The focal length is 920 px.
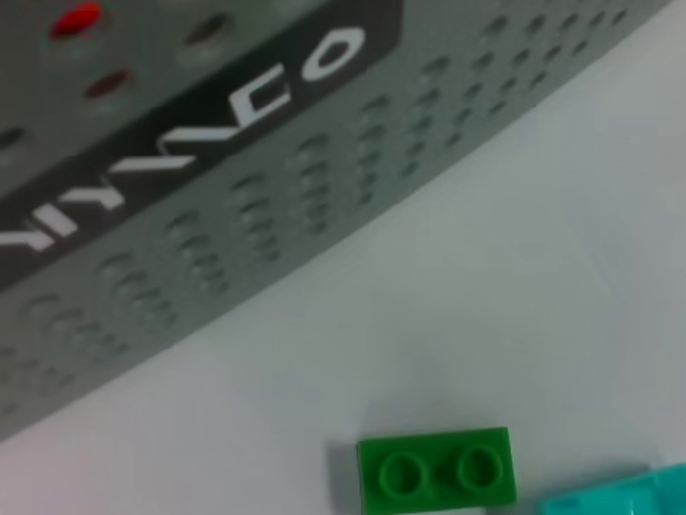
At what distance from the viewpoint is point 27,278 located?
0.361ft

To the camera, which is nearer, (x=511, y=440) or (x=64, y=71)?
(x=64, y=71)

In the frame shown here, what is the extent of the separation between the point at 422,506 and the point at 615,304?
62 mm

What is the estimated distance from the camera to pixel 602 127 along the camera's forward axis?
0.209 m

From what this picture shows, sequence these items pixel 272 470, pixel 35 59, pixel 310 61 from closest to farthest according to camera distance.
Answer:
pixel 35 59 < pixel 310 61 < pixel 272 470

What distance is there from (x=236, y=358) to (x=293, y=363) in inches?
0.49

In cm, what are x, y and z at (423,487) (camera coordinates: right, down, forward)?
(1.6, 4.6, 18.4)

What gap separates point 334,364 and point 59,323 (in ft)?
0.256

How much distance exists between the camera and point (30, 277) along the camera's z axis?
0.360 feet

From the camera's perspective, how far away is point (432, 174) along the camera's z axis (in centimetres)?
18.7

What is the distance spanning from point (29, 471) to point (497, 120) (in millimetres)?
119

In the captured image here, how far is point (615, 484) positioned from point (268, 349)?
0.252 feet

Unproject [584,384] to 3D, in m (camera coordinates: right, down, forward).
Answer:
(0.052, 0.027, 0.198)

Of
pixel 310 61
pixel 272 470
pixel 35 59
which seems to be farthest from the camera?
pixel 272 470

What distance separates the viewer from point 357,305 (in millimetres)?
200

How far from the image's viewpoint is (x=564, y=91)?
21.1 centimetres

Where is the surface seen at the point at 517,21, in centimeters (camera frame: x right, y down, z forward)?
(2.5, -3.4, 13.3)

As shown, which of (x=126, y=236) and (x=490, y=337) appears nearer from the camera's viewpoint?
(x=126, y=236)

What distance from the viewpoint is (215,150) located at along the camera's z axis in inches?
4.23

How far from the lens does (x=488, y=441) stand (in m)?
0.187

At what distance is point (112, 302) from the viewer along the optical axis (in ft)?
0.443

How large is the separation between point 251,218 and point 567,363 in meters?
0.092

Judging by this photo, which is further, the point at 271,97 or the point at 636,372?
the point at 636,372
